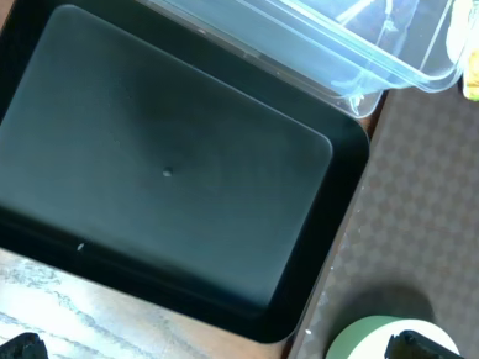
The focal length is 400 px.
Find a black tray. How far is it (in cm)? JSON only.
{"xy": [147, 167], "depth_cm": 31.5}
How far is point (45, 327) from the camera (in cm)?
30.7
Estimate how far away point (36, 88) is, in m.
0.29
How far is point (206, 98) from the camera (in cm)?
32.2
